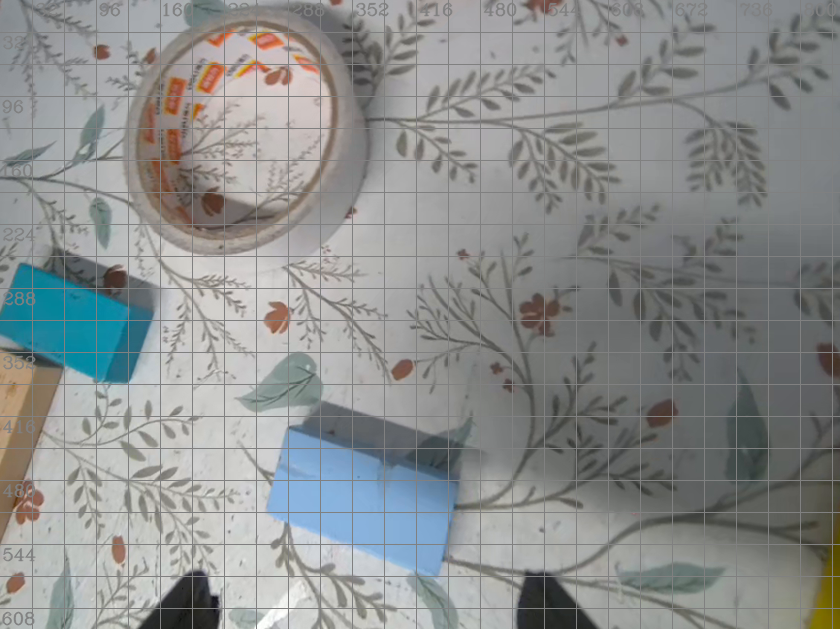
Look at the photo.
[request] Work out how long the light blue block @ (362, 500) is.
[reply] 60 mm
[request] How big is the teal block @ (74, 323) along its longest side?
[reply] 62 mm
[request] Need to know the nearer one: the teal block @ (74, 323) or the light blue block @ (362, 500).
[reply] the light blue block
